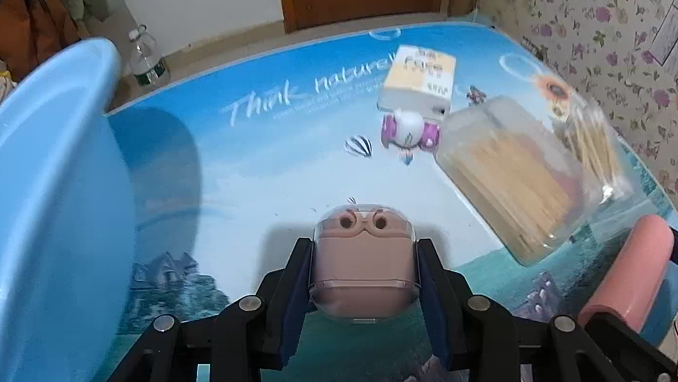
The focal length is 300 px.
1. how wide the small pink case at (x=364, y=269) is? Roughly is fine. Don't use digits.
Four centimetres.
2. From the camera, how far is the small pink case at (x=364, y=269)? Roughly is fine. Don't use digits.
Ten centimetres.
